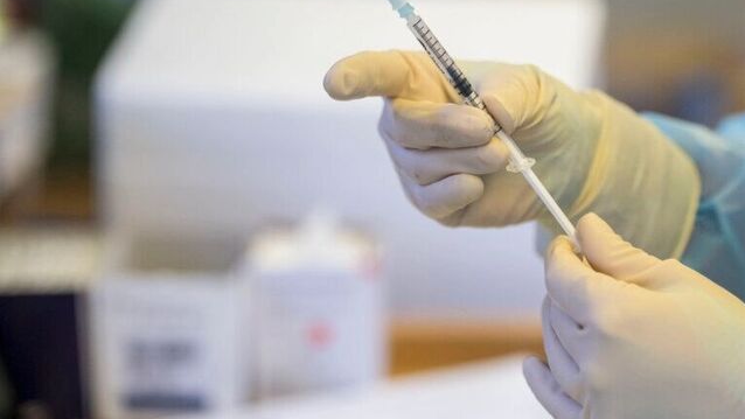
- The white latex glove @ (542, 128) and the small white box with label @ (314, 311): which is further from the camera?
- Probably the small white box with label.
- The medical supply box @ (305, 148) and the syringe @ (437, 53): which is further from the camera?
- Probably the medical supply box.
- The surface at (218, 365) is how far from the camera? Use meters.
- It's about 1.353 meters away.
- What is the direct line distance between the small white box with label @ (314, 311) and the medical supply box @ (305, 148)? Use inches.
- Roughly 4.9 inches in a straight line.
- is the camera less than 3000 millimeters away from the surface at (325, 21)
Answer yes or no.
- yes
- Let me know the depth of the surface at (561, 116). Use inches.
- The depth is 42.1 inches.
